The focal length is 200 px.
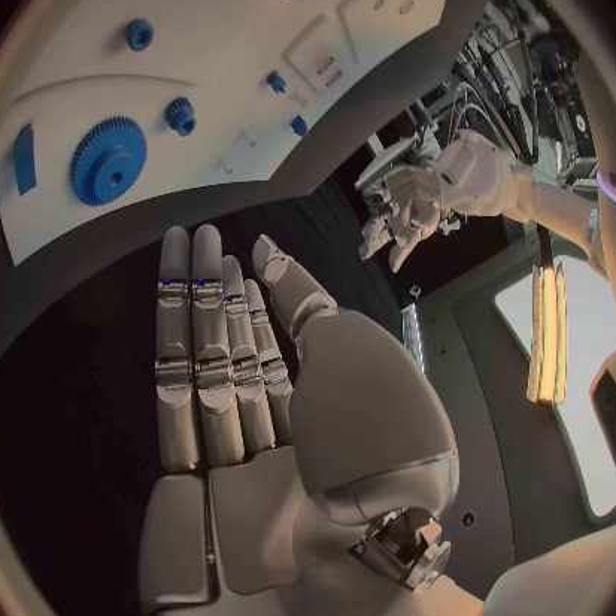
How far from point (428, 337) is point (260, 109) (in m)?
2.735

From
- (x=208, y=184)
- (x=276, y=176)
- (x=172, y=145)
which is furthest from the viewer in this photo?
(x=276, y=176)

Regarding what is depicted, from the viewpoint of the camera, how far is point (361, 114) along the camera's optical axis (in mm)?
373

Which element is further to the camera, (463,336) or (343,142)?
(463,336)

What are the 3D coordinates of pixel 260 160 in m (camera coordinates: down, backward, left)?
(-0.193, -0.292, 0.077)

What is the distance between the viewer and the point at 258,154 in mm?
274

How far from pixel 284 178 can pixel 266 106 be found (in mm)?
267

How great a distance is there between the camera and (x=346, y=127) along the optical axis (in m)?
0.400

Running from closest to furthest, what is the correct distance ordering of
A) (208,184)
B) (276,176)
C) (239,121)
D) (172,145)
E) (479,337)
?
1. (172,145)
2. (239,121)
3. (208,184)
4. (276,176)
5. (479,337)

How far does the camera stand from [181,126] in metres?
0.107

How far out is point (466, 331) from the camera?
74.37 inches

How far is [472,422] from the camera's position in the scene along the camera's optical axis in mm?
1201

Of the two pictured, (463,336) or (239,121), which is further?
(463,336)

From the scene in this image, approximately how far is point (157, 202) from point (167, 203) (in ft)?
0.070

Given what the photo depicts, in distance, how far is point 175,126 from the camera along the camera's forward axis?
10.7 cm

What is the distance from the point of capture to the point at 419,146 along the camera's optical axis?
1.293 metres

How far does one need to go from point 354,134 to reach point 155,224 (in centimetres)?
50.7

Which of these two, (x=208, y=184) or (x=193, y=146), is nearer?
(x=193, y=146)

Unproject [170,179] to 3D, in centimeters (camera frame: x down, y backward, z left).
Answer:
(-11.5, -17.7, 15.0)

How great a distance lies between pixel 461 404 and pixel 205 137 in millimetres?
2071

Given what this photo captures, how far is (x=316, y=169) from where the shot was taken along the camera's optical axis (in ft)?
1.835

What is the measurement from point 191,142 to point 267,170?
0.203 m

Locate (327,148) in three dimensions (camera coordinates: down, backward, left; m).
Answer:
(-0.325, -0.454, -0.048)
